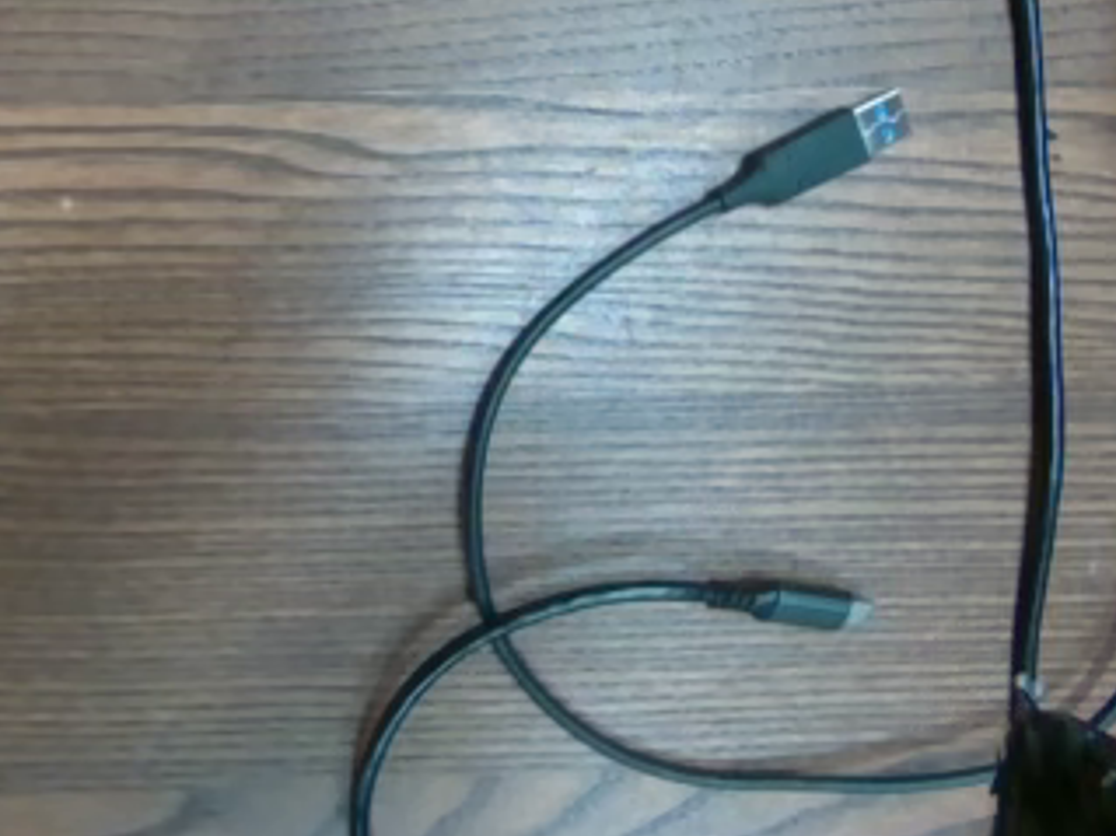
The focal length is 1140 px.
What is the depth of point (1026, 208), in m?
0.28
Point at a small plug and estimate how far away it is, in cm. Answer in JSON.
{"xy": [837, 141], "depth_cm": 26.9}
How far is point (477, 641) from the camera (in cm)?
27.1
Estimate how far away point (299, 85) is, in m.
0.27
